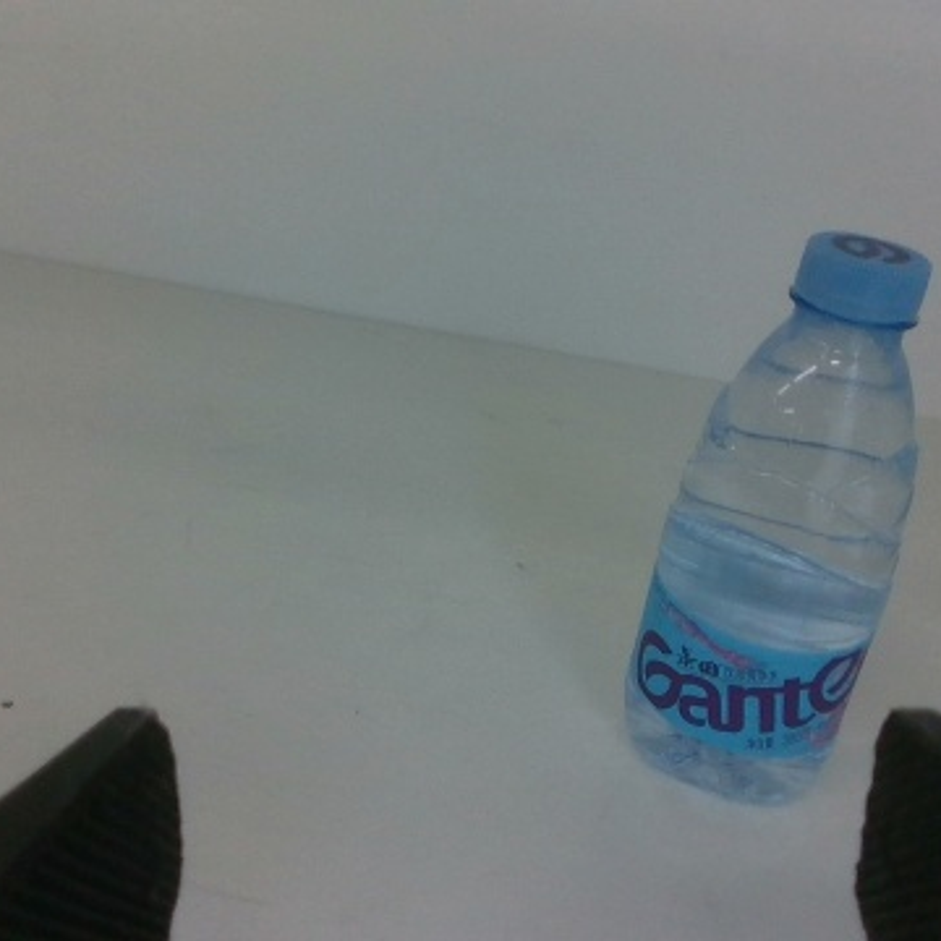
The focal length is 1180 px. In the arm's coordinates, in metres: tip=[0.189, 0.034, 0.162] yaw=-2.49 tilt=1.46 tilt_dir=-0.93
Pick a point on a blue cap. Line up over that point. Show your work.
Blue cap: pixel (866, 275)
Spot straight below the gripper: below the picture
Error right in the picture ≈ 0.090 m
Error up in the picture ≈ 0.188 m
Picture right, in the arm's axes = (cos(yaw), sin(yaw)) = (cos(-2.49), sin(-2.49)) = (-0.795, -0.606)
Picture up, in the arm's axes = (-sin(yaw), cos(yaw)) = (0.606, -0.795)
Move = error right × picture right + error up × picture up = 0.090 × (-0.795, -0.606) + 0.188 × (0.606, -0.795) = (0.042, -0.204) m
Target = tip + move = (0.189, 0.034) + (0.042, -0.204) = (0.231, -0.170) m
Distance to move = √(0.042² + (-0.204)²) = 0.208 m
Lined up to begin with (within 0.02 m)? 0.208 ≥ 0.02, so no
